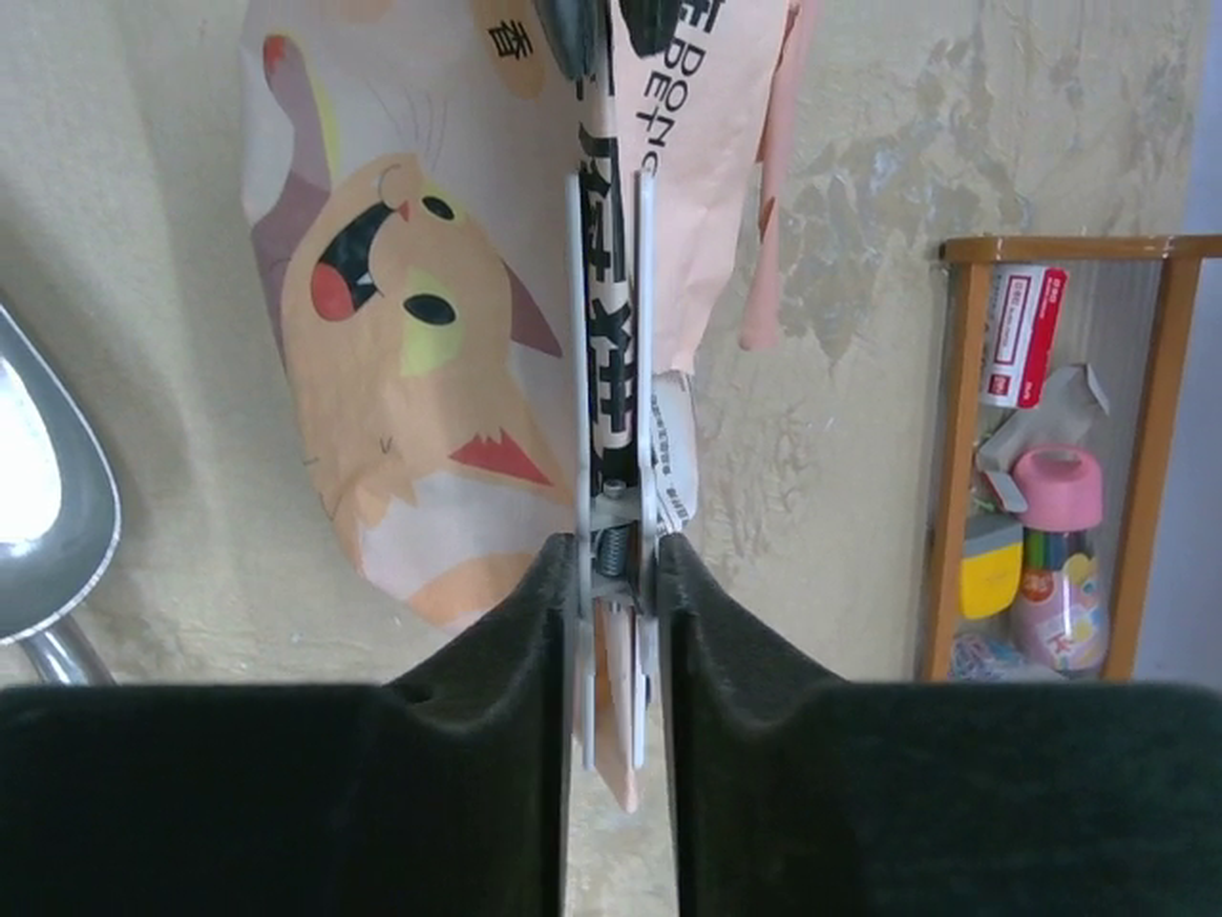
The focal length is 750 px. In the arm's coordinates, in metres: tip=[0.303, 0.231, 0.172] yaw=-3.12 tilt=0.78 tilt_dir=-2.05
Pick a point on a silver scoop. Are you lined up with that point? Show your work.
Silver scoop: pixel (58, 482)
Going straight down, the gripper lands at: (617, 547)
Offset right in the image ≈ -0.126 m
Offset up in the image ≈ -0.009 m (measured parallel to the ground, though from here the point appears above the landing spot)
Image right, in the arm's axes = (cos(yaw), sin(yaw)) = (cos(-3.12), sin(-3.12)) = (-1.000, -0.022)
Image up, in the arm's axes = (-sin(yaw), cos(yaw)) = (0.022, -1.000)
Move = offset right * image right + offset up * image up = -0.126 * (-1.000, -0.022) + (-0.009) * (0.022, -1.000) = (0.126, 0.012) m
Goal = tip + move = (0.303, 0.231) + (0.126, 0.012) = (0.429, 0.243) m
Length of the move = sqrt(0.126^2 + 0.012^2) = 0.127 m
Lined up (within 0.02 m)? 0.127 >= 0.02, so no
